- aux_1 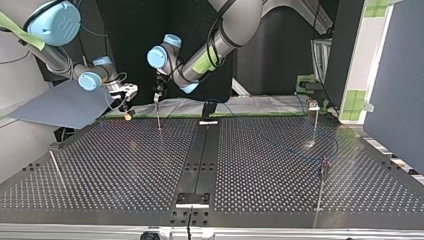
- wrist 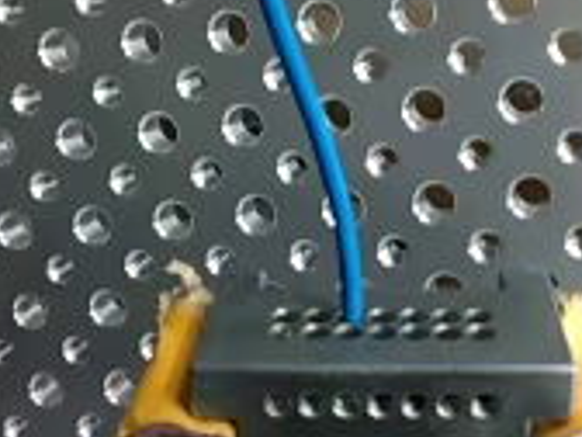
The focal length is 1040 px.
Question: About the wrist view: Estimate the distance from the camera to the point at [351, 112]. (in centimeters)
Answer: 22.1

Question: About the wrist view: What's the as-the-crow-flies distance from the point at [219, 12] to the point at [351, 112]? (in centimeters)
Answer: 3.5

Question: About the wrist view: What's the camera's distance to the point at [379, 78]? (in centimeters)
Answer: 21.7

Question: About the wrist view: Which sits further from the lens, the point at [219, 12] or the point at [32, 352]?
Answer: point at [32, 352]

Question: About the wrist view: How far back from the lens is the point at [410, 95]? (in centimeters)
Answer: 21.4

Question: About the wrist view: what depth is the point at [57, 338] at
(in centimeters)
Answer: 25.4

